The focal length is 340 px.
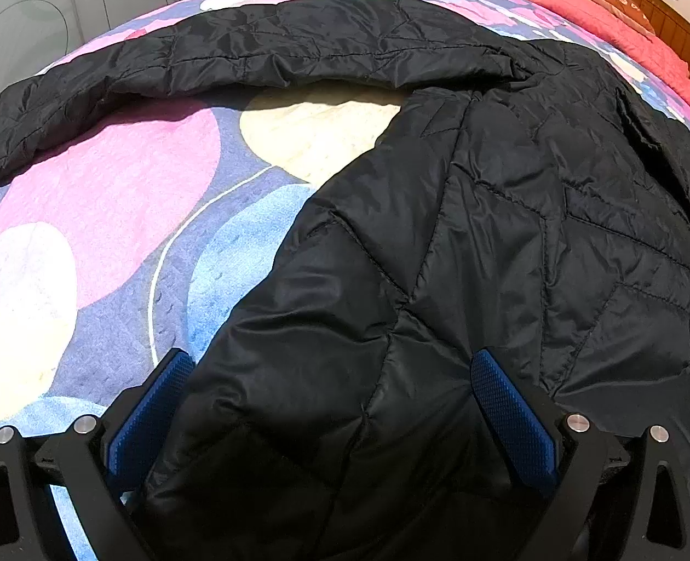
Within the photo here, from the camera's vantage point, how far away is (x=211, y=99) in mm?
165

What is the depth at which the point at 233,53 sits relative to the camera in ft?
0.522

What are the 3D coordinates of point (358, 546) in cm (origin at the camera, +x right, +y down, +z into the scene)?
(0.4, 6.7, 6.6)

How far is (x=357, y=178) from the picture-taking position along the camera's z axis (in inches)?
4.29

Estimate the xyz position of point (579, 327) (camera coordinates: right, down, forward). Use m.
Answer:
(0.083, 0.018, 0.099)

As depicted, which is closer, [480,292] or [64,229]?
[480,292]

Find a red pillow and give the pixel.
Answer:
(613, 15)

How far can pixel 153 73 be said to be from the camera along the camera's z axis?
14.2 cm

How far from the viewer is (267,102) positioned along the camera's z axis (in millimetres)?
168

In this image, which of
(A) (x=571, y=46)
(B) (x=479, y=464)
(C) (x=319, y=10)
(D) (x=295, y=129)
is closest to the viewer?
(B) (x=479, y=464)

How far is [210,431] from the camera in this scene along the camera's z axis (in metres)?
0.073

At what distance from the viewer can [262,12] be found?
0.195 metres

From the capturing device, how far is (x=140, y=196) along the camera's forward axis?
0.129 meters

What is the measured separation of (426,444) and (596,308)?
82mm

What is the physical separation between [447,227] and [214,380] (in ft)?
0.265

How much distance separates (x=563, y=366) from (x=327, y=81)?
19.1 cm

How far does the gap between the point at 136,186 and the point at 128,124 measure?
0.060 metres

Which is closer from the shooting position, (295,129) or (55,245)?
(55,245)

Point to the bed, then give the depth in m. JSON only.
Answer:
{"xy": [87, 234], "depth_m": 0.117}

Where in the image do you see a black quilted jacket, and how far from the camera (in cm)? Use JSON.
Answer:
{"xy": [525, 245], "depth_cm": 10.5}
